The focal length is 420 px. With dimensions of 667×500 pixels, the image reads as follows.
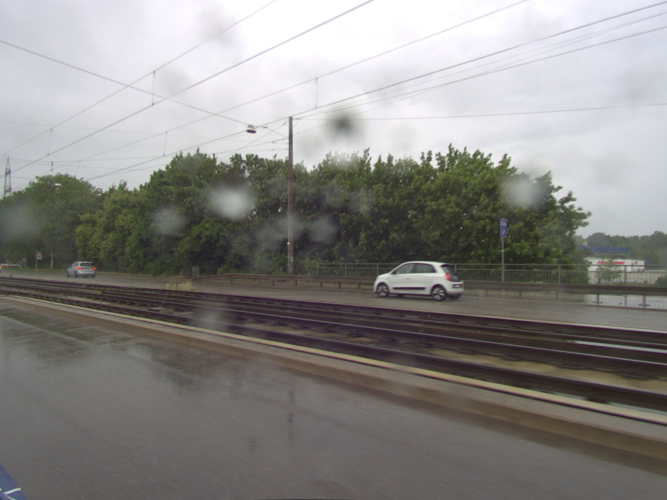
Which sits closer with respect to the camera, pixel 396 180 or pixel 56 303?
pixel 56 303

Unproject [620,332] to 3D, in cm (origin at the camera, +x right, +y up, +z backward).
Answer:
(527, -148, -802)

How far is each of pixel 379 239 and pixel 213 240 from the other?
14.5m

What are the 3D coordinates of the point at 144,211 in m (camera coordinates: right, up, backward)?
(-20.88, 4.13, -44.72)

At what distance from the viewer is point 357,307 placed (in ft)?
38.0

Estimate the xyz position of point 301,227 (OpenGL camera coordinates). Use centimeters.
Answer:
(-236, 163, -3056)

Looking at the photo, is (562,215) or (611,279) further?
(562,215)

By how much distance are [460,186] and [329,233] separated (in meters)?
12.3

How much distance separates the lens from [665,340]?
7.65 m

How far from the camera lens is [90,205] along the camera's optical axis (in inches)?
2745

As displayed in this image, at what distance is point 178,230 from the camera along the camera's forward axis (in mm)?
45876

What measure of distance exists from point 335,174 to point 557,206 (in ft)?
51.2

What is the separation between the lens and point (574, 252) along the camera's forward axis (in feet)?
81.7

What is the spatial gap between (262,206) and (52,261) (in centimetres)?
5580

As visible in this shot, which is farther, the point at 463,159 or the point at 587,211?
the point at 463,159

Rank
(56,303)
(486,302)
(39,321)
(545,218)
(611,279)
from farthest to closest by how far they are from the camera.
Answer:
(545,218) → (611,279) → (486,302) → (56,303) → (39,321)

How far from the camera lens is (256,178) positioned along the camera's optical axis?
37.0 m

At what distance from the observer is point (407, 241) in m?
29.5

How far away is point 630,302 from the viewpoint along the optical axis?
582 inches

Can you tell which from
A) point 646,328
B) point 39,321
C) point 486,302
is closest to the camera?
point 646,328

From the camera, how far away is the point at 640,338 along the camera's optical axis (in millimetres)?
6619

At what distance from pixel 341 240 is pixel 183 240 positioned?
1516 cm

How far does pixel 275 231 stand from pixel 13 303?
2046cm
